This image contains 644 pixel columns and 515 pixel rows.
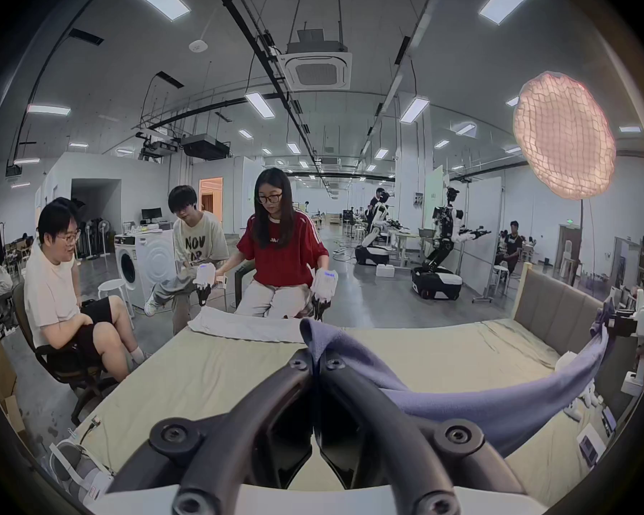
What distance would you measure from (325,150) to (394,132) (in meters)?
2.95

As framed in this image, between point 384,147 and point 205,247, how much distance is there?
21.920ft

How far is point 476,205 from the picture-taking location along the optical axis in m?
2.57

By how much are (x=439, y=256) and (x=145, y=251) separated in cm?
350.5

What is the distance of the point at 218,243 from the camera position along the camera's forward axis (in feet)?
4.49

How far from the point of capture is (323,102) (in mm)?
5248

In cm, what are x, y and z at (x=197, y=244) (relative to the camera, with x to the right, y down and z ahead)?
(-90.6, -10.2, 131.3)

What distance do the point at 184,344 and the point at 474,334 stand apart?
142.8cm

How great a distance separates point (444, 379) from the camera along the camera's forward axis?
583mm

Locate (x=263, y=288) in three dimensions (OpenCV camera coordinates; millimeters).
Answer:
(-359, 188, 1216)

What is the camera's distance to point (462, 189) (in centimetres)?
297.7

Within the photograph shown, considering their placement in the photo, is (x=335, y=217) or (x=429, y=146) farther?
(x=335, y=217)

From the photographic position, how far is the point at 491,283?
2343mm

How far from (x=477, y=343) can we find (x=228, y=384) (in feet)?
3.64

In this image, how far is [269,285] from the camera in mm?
1232

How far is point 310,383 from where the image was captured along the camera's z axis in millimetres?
81

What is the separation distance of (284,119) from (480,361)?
7.24 meters

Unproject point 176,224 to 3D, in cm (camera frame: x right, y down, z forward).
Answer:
(-109.8, -26.1, 128.0)

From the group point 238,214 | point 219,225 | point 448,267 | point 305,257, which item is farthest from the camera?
point 238,214

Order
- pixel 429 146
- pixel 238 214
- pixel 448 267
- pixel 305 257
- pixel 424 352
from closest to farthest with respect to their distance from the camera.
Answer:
1. pixel 424 352
2. pixel 305 257
3. pixel 448 267
4. pixel 429 146
5. pixel 238 214

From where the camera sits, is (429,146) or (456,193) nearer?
(456,193)

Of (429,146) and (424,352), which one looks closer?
(424,352)

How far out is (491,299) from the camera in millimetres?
2230
